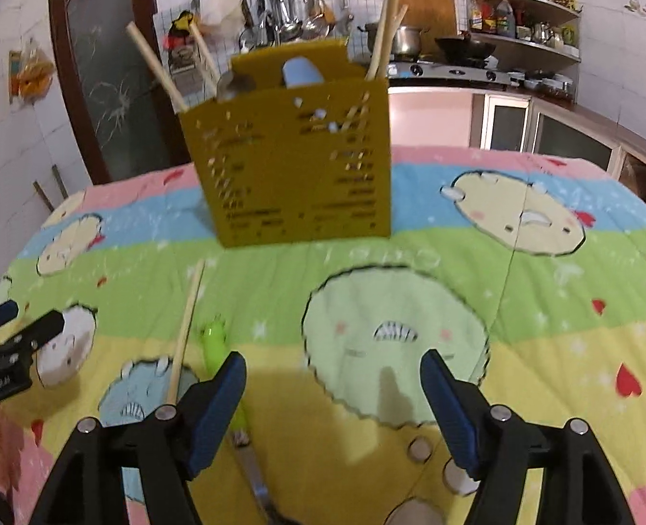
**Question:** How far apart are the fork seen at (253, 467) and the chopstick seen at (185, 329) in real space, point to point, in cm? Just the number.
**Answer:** 11.1

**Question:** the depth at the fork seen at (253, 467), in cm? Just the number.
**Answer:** 11.6

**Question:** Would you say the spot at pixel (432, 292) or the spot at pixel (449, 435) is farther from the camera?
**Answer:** spot at pixel (432, 292)

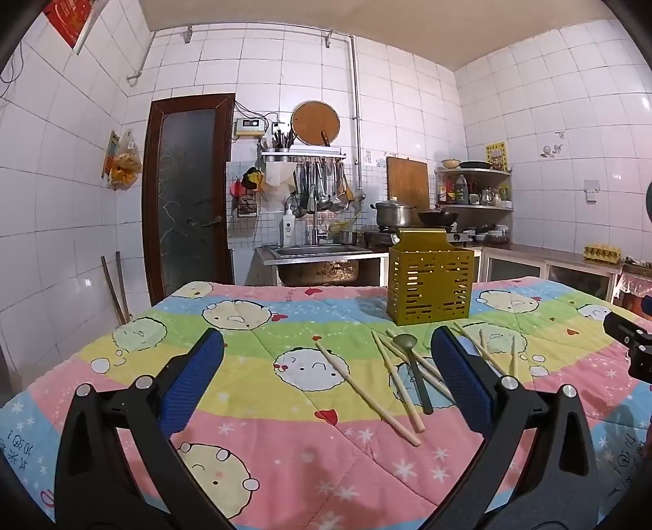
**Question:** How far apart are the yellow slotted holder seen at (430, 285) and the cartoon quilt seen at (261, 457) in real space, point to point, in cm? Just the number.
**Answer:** 36.8

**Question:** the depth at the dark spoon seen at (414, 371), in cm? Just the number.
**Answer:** 27.0

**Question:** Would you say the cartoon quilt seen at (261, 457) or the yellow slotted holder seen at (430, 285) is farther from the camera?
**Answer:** yellow slotted holder

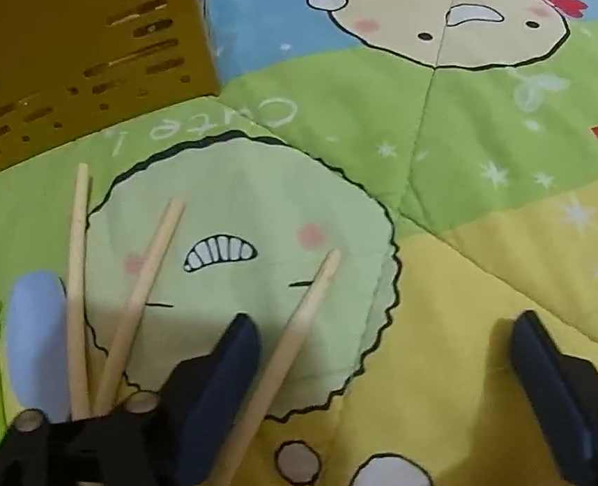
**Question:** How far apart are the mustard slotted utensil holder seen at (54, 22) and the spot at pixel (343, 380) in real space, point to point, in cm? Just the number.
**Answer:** 18.7

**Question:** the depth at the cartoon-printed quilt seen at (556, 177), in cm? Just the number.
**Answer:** 13.6

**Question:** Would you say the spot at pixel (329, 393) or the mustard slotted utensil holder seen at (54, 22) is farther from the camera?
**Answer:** mustard slotted utensil holder seen at (54, 22)

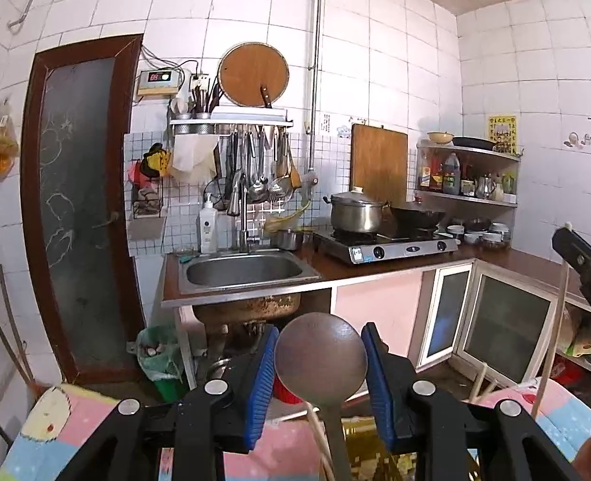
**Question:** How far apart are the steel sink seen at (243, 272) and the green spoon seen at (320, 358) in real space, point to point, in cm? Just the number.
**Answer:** 109.1

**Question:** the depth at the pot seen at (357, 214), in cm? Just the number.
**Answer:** 129.0

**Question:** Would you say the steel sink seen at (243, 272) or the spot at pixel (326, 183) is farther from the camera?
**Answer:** spot at pixel (326, 183)

